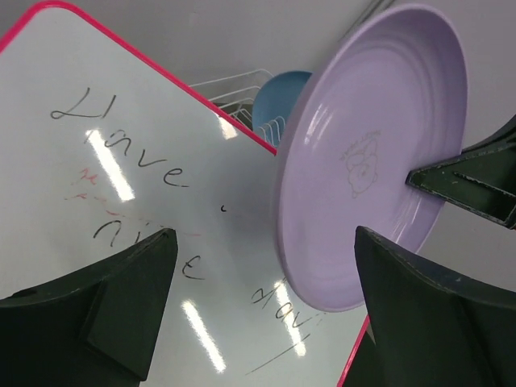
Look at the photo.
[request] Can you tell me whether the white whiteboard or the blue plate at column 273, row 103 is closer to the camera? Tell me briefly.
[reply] Should be the white whiteboard.
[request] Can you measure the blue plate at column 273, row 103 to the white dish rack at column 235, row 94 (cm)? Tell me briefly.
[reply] Somewhere around 10.7 centimetres.
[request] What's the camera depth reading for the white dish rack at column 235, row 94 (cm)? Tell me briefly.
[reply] Somewhere near 68.5 centimetres.
